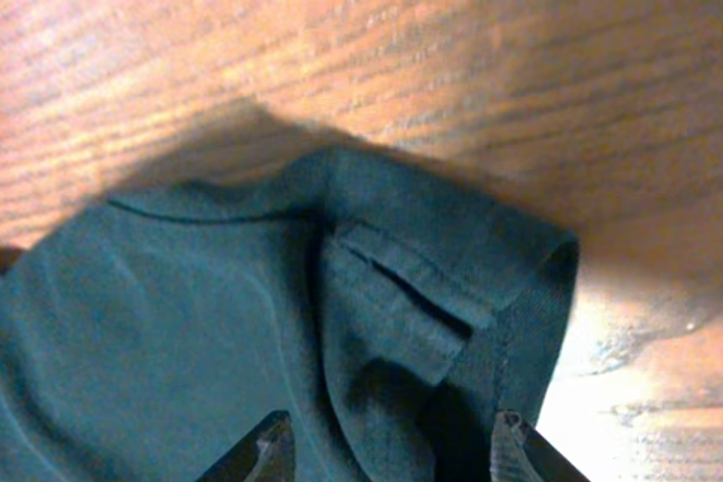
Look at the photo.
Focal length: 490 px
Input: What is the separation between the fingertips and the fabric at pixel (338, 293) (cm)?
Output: approximately 5.8 centimeters
